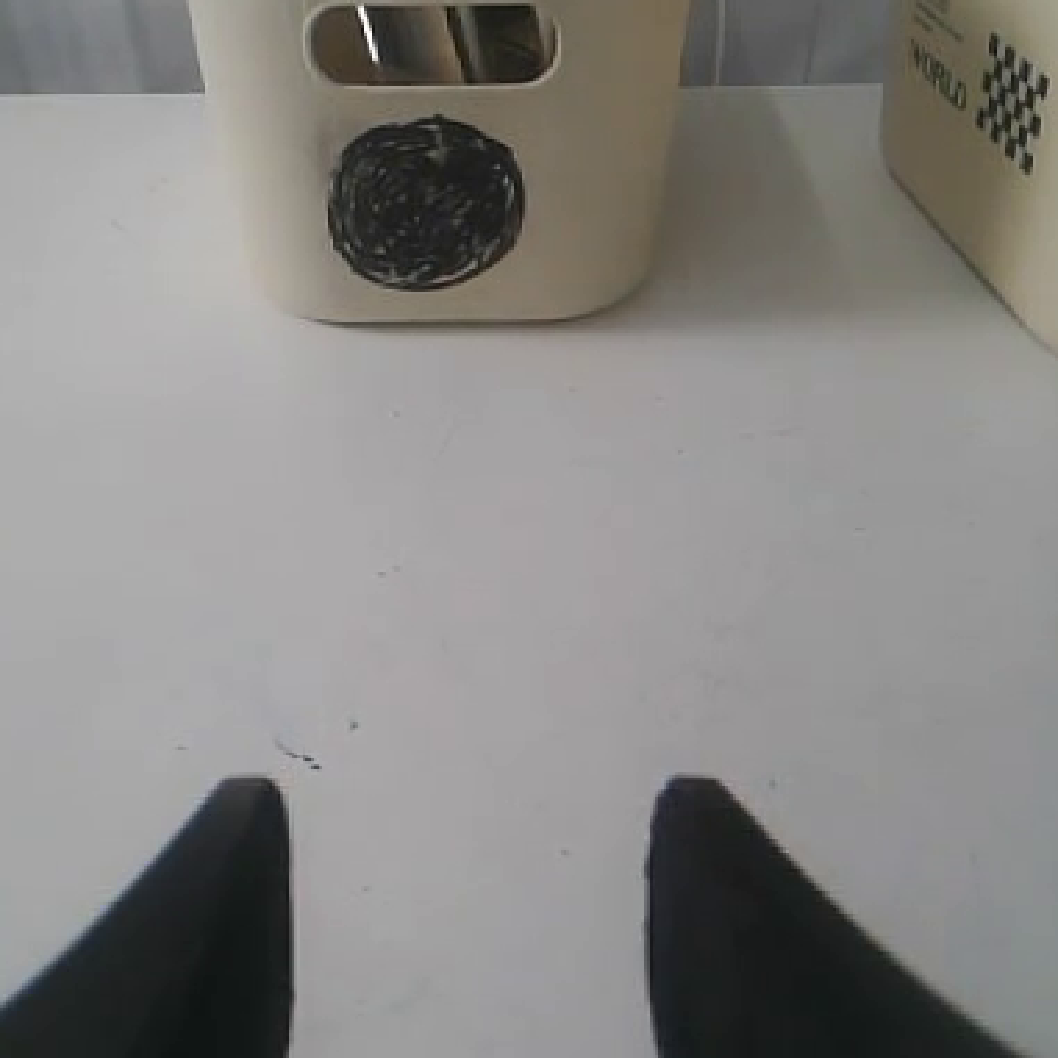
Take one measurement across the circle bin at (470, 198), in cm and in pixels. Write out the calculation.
True span ≈ 15.5 cm
Edges: (212, 113), (673, 113)
Span in pixels = 673 - 212 = 461 px
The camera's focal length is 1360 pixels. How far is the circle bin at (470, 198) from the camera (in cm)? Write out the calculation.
Distance from the camera = focal length · true span / span in pixels = 1360 · 15.5 / 461 = 45.7 cm
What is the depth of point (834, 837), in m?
0.310
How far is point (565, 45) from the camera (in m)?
0.424
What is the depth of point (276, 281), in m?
0.496
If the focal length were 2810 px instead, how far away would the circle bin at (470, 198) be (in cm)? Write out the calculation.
Distance from the camera = focal length · true span / span in pixels = 2810 · 15.5 / 461 = 94.5 cm
